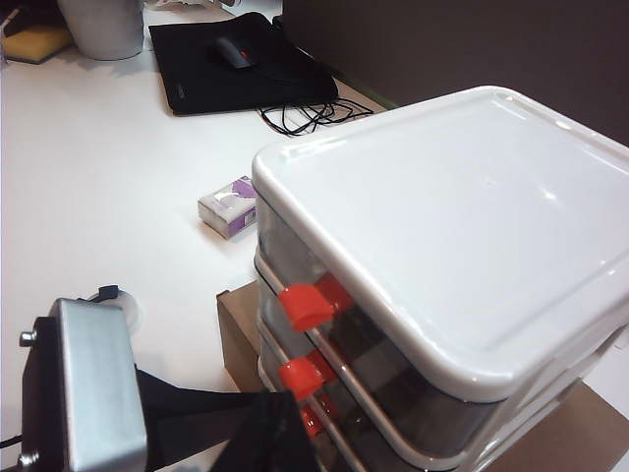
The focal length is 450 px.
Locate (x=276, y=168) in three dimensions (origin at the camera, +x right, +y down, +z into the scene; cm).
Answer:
(-1.7, -2.6, 17.6)

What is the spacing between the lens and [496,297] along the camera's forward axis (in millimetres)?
138

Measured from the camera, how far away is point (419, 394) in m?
0.140

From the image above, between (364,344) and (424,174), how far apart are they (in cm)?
7.5

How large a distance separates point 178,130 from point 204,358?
0.390 metres

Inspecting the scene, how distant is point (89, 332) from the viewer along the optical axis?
149 millimetres

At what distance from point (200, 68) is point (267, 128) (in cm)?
19.8

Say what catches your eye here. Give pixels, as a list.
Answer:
- tape (123, 306)

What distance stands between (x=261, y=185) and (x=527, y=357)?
0.355 ft

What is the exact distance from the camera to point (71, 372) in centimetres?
13.4

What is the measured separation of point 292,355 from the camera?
0.223 metres

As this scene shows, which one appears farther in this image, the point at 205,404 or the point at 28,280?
the point at 28,280

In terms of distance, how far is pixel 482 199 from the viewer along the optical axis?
0.175 meters

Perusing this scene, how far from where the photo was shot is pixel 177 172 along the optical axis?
0.581 metres

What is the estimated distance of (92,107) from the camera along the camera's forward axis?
2.250 ft

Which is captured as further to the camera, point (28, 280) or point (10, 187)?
point (10, 187)

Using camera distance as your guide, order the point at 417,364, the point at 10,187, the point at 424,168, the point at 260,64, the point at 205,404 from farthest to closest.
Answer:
the point at 260,64, the point at 10,187, the point at 205,404, the point at 424,168, the point at 417,364

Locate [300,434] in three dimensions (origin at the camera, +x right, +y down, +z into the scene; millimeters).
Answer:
(-4, 36, 82)
